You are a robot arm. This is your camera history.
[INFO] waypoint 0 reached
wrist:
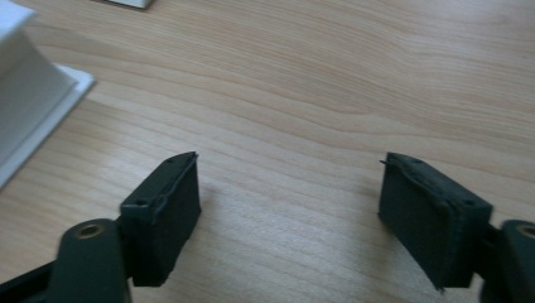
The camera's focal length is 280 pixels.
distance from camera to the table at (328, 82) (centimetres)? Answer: 13.4
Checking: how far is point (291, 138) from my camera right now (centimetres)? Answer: 12.1
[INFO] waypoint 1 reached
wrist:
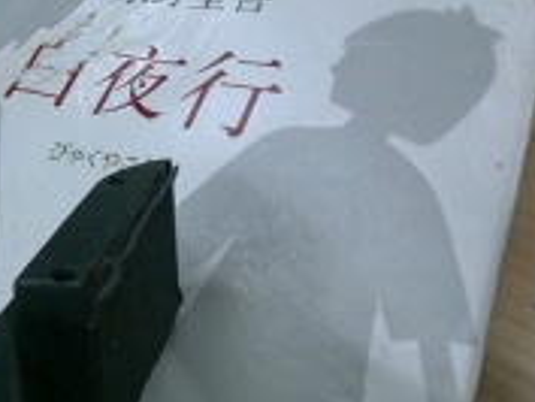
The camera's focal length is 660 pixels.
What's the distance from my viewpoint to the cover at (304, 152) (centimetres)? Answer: 10.3
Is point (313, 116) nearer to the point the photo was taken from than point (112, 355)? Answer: No
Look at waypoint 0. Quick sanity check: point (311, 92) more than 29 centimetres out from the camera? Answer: No
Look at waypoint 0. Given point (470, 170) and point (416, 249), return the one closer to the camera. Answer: point (416, 249)
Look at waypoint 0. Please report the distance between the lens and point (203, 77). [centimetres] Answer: 13.6
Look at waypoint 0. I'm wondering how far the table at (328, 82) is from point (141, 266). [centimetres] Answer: 11.0
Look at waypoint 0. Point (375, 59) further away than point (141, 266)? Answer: Yes
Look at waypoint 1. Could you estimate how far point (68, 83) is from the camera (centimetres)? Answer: 13.2
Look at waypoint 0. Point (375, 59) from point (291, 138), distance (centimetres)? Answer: 6.5
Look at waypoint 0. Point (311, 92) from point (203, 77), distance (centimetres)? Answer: 5.3
